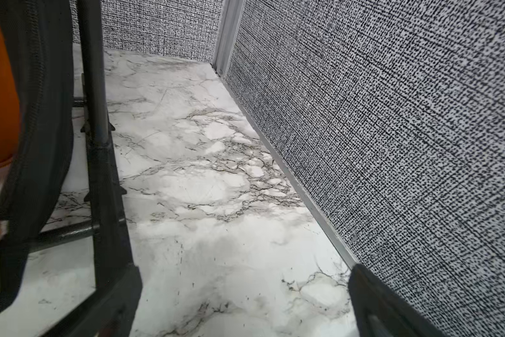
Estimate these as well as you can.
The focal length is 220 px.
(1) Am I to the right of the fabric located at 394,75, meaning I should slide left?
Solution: No.
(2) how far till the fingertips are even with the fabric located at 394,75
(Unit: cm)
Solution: Roughly 22.8 centimetres.
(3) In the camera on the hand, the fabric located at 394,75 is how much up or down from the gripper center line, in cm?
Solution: The fabric located at 394,75 is 5.2 centimetres up.
